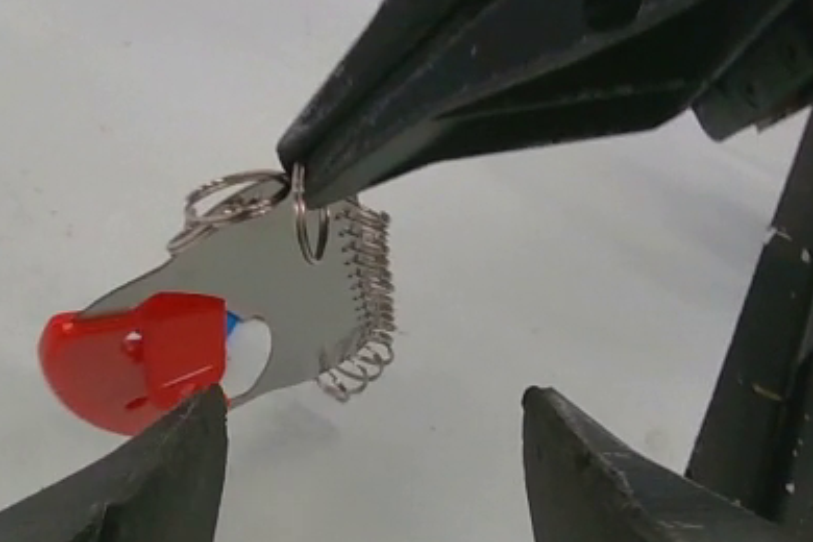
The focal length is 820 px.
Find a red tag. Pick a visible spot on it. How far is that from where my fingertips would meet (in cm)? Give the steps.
Where the fingertips would meet: at (374, 414), depth: about 14.9 cm
Red tag: at (128, 365), depth: about 19.6 cm
Forward = object depth - fingertip depth = 19.6 - 14.9 = 4.7 cm
Right of the fingertips: about -6.0 cm
Down from the fingertips: about -0.6 cm
Distance = sqrt(forward^2 + right^2 + down^2) = sqrt(4.7^2 + (-6.0)^2 + (-0.6)^2) = 7.6 cm
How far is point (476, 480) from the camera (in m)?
0.32
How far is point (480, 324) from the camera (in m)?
0.38
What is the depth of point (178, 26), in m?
0.48
